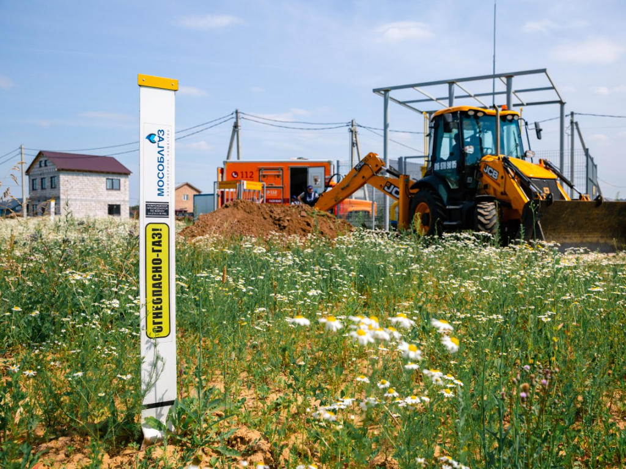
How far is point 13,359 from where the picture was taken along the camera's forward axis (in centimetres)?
359

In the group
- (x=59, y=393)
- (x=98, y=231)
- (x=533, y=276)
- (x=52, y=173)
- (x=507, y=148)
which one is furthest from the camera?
(x=52, y=173)

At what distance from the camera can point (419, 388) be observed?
10.1 ft

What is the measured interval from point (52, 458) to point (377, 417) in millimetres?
1793

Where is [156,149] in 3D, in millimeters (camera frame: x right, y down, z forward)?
(-825, -449, 2514)

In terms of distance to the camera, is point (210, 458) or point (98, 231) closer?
point (210, 458)

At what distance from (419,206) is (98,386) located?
32.7 feet

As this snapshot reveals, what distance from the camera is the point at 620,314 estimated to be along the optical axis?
14.6ft

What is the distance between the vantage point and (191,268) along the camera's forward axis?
632cm

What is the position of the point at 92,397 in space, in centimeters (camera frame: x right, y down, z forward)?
(-126, 93, 272)

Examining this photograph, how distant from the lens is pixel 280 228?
1166 centimetres

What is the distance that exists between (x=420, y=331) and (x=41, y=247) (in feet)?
19.0

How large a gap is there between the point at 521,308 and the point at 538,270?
1511 mm

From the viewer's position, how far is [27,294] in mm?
4434

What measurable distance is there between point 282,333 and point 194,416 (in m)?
1.46

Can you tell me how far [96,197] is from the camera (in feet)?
168

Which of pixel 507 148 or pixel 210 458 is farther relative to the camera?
pixel 507 148

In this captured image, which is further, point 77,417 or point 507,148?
point 507,148

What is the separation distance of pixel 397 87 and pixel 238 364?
43.2 ft

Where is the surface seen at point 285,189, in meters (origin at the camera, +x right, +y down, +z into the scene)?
(-1.33, -2.18, 22.89)

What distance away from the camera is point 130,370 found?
3.12m

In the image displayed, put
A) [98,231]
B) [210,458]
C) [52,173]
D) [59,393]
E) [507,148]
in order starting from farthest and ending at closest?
1. [52,173]
2. [507,148]
3. [98,231]
4. [59,393]
5. [210,458]

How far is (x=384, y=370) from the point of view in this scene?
264 cm
